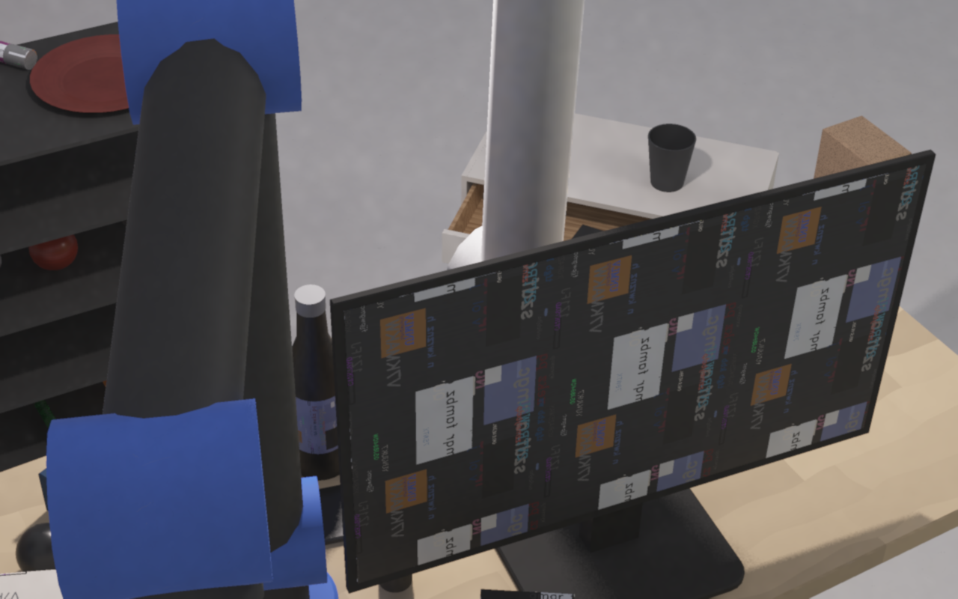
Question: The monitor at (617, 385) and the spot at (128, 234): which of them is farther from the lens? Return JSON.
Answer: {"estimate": "monitor at (617, 385)"}

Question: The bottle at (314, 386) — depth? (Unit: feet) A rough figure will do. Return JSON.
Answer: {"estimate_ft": 5}

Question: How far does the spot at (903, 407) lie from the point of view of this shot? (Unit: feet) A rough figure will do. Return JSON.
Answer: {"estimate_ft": 6}

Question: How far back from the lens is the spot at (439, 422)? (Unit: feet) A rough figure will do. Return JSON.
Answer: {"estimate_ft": 5}

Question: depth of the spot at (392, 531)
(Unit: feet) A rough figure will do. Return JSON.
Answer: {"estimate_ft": 5}

